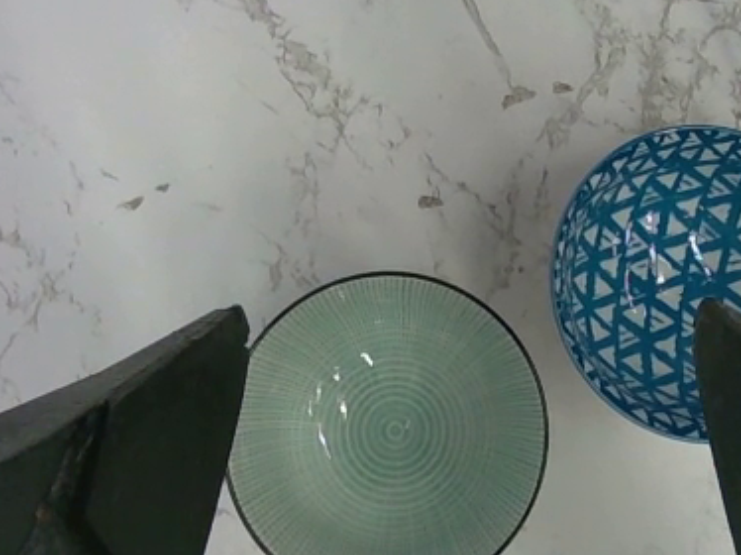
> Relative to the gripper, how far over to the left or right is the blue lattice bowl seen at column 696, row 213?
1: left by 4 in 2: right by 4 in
2
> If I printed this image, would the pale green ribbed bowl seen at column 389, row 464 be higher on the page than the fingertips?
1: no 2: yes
1
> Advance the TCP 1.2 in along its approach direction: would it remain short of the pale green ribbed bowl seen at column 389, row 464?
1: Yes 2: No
1
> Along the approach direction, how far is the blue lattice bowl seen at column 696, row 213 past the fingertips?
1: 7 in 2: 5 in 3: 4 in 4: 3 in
2
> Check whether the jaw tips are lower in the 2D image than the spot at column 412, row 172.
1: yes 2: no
1
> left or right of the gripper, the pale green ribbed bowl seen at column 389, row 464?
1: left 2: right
1
